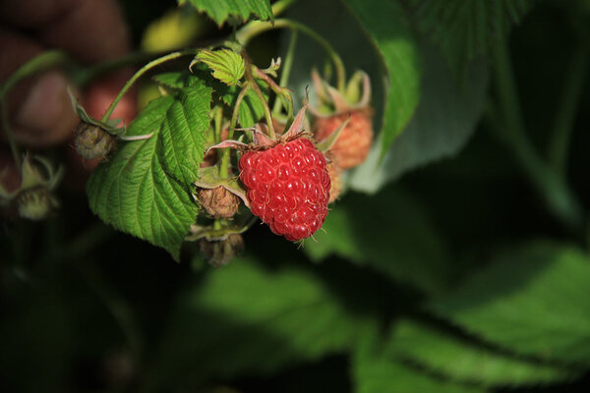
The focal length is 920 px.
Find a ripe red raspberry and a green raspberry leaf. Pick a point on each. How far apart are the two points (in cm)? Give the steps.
Ripe red raspberry: at (287, 187), depth ≈ 18.4 cm
Green raspberry leaf: at (468, 359), depth ≈ 28.5 cm
Gap in the image plane ≈ 7.6 cm
Depth gap = 28.5 − 18.4 = 10.1 cm
Straight-line distance = √(gap in the image plane² + depth gap²) = √(7.6² + 10.1²) = 12.6 cm
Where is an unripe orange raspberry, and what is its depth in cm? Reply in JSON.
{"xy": [349, 136], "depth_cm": 21.2}
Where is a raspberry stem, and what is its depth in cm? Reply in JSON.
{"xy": [303, 28], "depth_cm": 20.3}
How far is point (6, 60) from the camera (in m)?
0.278
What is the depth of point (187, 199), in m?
0.186
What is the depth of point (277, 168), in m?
0.182
